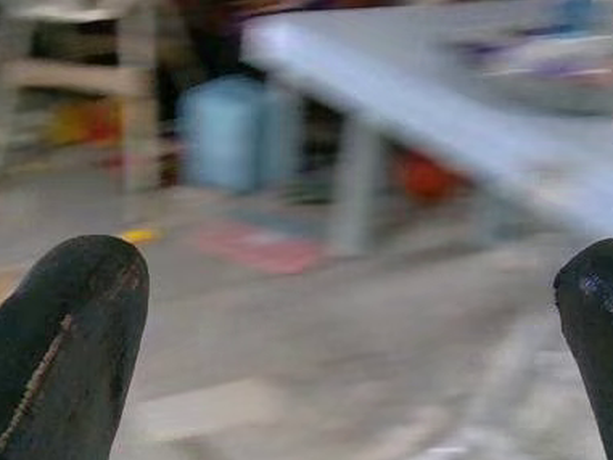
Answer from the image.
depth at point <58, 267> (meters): 0.085
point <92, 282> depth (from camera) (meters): 0.081
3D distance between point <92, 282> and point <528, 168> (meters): 0.406
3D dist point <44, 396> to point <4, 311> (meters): 0.017
